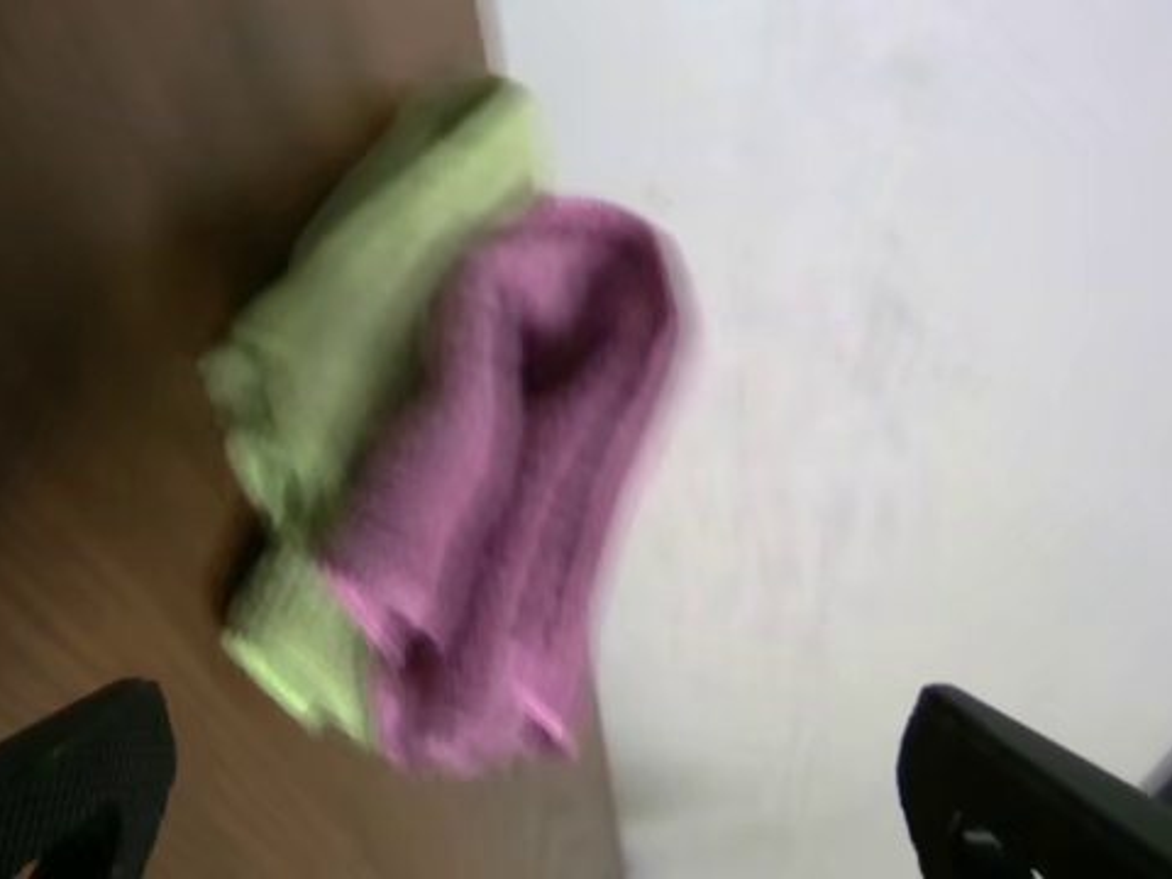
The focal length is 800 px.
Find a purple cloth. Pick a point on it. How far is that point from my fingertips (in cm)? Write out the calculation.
Where the fingertips would meet: pixel (521, 722), depth ≈ 9.5 cm
Purple cloth: pixel (465, 548), depth ≈ 18.4 cm
Ahead = object depth − fingertip depth = 18.4 − 9.5 = 8.9 cm
Right of the fingertips ≈ -1.4 cm
Down from the fingertips ≈ -0.9 cm
Straight-line distance = √(ahead² + right² + down²) = √(8.9² + (-1.4)² + (-0.9)²) = 9.1 cm
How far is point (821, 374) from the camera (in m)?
0.376
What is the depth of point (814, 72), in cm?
28.7
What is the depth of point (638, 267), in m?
0.220
